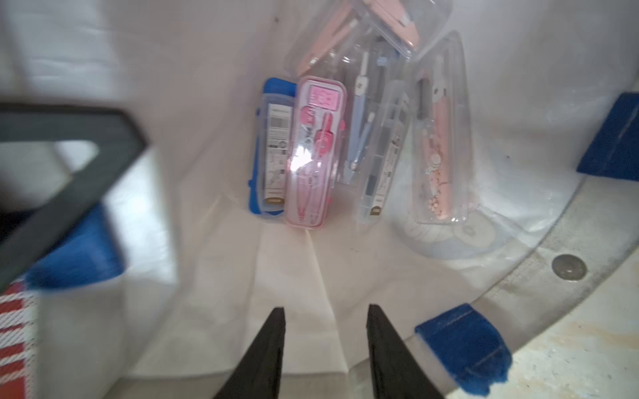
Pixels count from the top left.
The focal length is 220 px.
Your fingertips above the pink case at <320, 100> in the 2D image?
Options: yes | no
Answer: no
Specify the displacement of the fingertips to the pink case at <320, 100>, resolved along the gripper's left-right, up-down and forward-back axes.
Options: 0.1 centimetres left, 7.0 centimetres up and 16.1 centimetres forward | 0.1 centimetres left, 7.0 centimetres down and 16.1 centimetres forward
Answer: 0.1 centimetres left, 7.0 centimetres up and 16.1 centimetres forward
